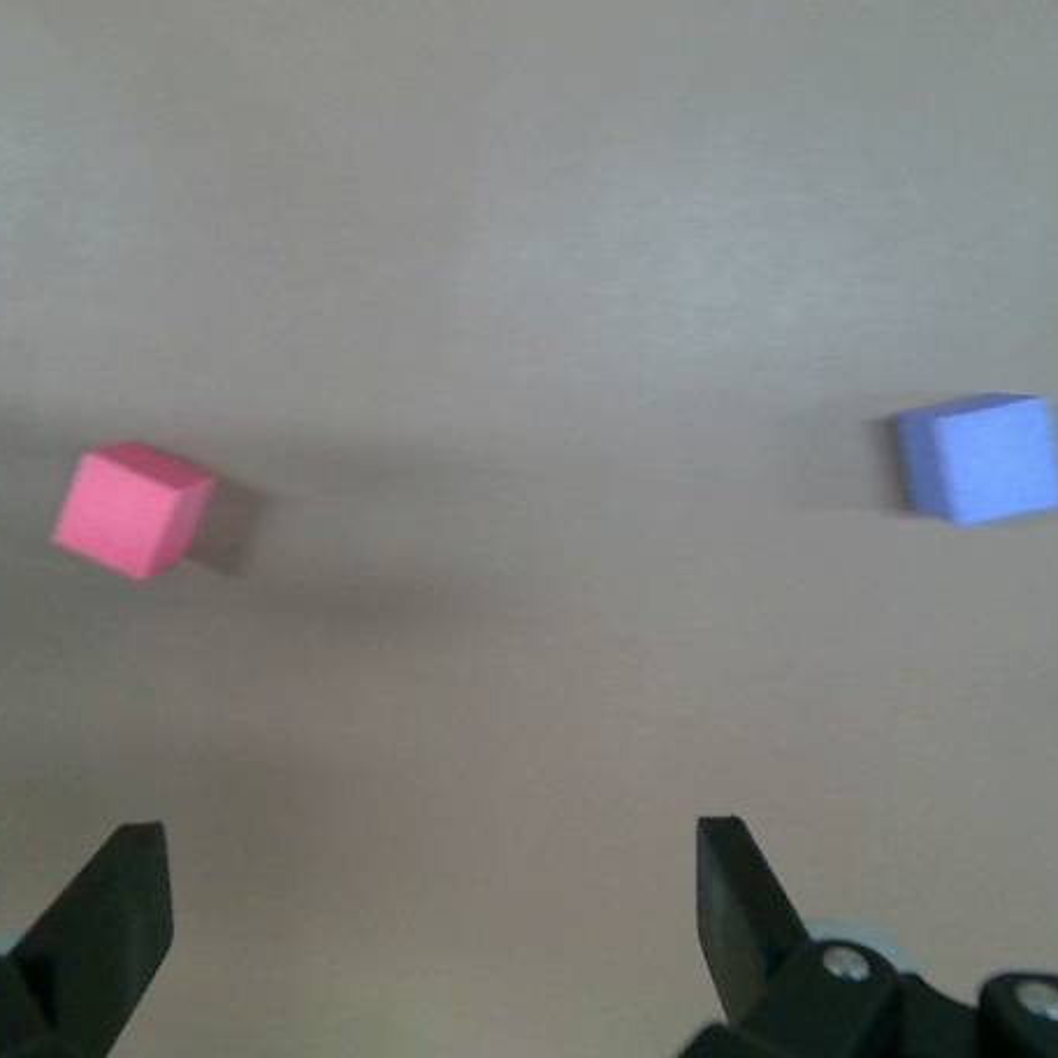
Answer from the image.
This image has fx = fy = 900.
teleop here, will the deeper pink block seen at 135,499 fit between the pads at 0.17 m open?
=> Yes.
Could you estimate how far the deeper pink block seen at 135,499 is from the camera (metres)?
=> ~0.522 m.
